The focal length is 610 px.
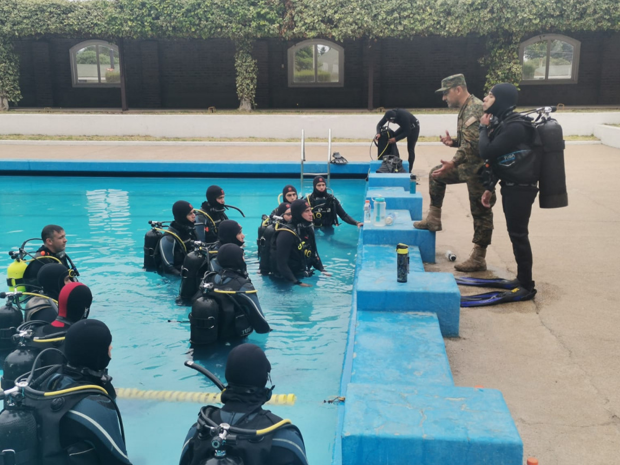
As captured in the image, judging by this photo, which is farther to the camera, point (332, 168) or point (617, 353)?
point (332, 168)

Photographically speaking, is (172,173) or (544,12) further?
(544,12)

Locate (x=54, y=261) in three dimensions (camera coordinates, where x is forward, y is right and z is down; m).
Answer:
(5.53, -2.32, 0.26)

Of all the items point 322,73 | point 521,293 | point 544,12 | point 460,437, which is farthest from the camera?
point 322,73

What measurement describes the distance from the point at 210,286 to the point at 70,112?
2021 cm

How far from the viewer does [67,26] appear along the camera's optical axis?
69.2 ft

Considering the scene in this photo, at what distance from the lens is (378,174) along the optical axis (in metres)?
9.61

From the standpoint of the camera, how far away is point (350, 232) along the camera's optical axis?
33.1ft

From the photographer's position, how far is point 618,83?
866 inches

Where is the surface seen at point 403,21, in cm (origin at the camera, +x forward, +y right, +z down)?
(1962, 300, -680)

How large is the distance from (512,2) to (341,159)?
30.9ft

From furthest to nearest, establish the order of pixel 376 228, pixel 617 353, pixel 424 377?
pixel 376 228
pixel 617 353
pixel 424 377

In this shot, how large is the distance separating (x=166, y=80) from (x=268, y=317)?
1863 cm

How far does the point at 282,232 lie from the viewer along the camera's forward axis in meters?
6.74

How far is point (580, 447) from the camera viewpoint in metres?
3.08

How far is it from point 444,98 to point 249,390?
426 centimetres

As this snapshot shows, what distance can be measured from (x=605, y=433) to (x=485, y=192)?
2.57m

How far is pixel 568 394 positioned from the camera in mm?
3620

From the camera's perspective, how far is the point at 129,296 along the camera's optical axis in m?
7.19

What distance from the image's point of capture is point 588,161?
14159 mm

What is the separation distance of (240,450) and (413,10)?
756 inches

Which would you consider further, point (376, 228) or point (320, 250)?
point (320, 250)

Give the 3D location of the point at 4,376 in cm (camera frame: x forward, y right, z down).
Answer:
(409, -205, 97)
